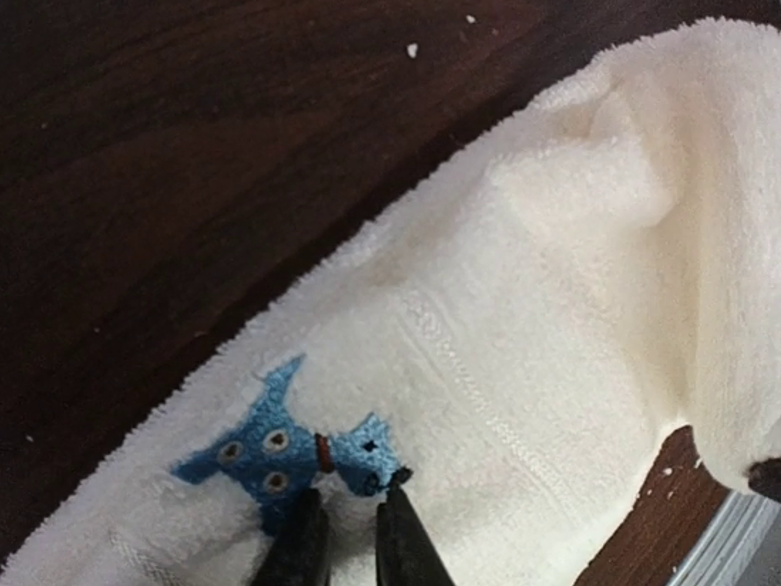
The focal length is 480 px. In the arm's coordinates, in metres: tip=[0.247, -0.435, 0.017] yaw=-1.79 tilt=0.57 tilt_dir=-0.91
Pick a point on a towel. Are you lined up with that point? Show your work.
Towel: at (574, 296)
Where the gripper would land: (353, 509)
Error right in the picture ≈ 0.053 m
Error up in the picture ≈ 0.046 m
Picture right, in the arm's axes = (cos(yaw), sin(yaw)) = (cos(-1.79), sin(-1.79)) = (-0.217, -0.976)
Picture up, in the arm's axes = (-sin(yaw), cos(yaw)) = (0.976, -0.217)
Move = error right × picture right + error up × picture up = 0.053 × (-0.217, -0.976) + 0.046 × (0.976, -0.217) = (0.033, -0.062) m
Target = tip + move = (0.247, -0.435) + (0.033, -0.062) = (0.280, -0.497) m
Distance to move = √(0.033² + (-0.062)²) = 0.070 m
Lined up (within 0.02 m)? 0.070 ≥ 0.02, so no
